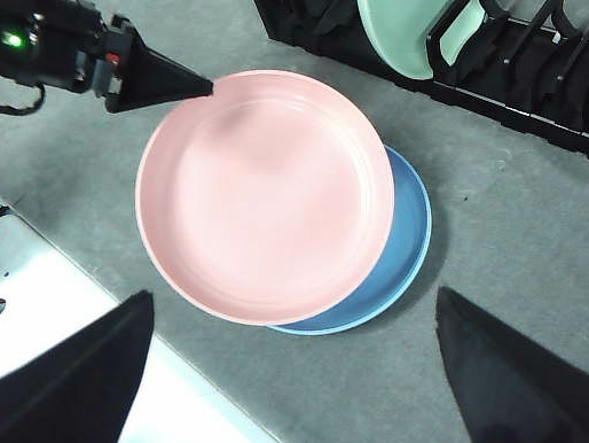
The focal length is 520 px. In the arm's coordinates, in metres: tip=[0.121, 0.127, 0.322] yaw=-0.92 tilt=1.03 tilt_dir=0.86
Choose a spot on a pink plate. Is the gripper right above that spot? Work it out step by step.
Pink plate: at (264, 189)
Going straight down, the gripper lands: below the image
Gap right in the image ≈ -0.098 m
Gap up in the image ≈ 0.194 m
Image right, in the arm's axes = (cos(yaw), sin(yaw)) = (cos(-0.92), sin(-0.92)) = (0.606, -0.796)
Image up, in the arm's axes = (-sin(yaw), cos(yaw)) = (0.796, 0.606)
Move = gap right × image right + gap up × image up = -0.098 × (0.606, -0.796) + 0.194 × (0.796, 0.606) = (0.095, 0.196) m
Goal = tip + move = (0.121, 0.127) + (0.095, 0.196) = (0.216, 0.323) m
Distance to move = √(0.095² + 0.196²) = 0.218 m
Lined up (within 0.02 m)? 0.218 ≥ 0.02, so no
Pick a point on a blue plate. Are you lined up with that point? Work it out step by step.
Blue plate: at (410, 235)
Going straight down, the gripper lands: below the image
Gap right in the image ≈ 0.009 m
Gap up in the image ≈ 0.174 m
Image right, in the arm's axes = (cos(yaw), sin(yaw)) = (cos(-0.92), sin(-0.92)) = (0.606, -0.796)
Image up, in the arm's axes = (-sin(yaw), cos(yaw)) = (0.796, 0.606)
Move = gap right × image right + gap up × image up = 0.009 × (0.606, -0.796) + 0.174 × (0.796, 0.606) = (0.144, 0.098) m
Goal = tip + move = (0.121, 0.127) + (0.144, 0.098) = (0.265, 0.225) m
Distance to move = √(0.144² + 0.098²) = 0.174 m
Lined up (within 0.02 m)? 0.174 ≥ 0.02, so no
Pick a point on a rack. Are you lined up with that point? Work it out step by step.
Rack: at (538, 103)
Going straight down, the gripper lands: below the image
Gap right in the image ≈ 0.135 m
Gap up in the image ≈ 0.283 m
Image right, in the arm's axes = (cos(yaw), sin(yaw)) = (cos(-0.92), sin(-0.92)) = (0.606, -0.796)
Image up, in the arm's axes = (-sin(yaw), cos(yaw)) = (0.796, 0.606)
Move = gap right × image right + gap up × image up = 0.135 × (0.606, -0.796) + 0.283 × (0.796, 0.606) = (0.307, 0.064) m
Goal = tip + move = (0.121, 0.127) + (0.307, 0.064) = (0.428, 0.191) m
Distance to move = √(0.307² + 0.064²) = 0.314 m
Lined up (within 0.02 m)? 0.314 ≥ 0.02, so no
